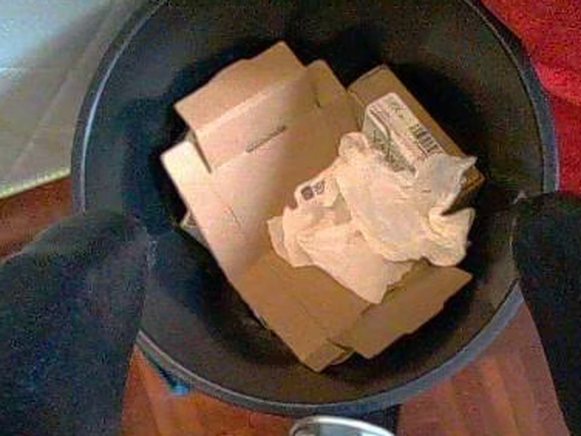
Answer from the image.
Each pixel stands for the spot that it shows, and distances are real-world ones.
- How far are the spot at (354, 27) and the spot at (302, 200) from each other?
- Around 12.6 cm, point to point.
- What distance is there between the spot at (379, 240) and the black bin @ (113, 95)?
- Around 20.3 cm, point to point.
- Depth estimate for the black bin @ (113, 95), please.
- Its depth is about 41.6 cm.
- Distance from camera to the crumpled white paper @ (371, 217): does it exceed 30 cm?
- Yes
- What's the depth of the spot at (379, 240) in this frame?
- It's roughly 44.9 cm from the lens.
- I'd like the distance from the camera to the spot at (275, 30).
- That's 45.3 cm.
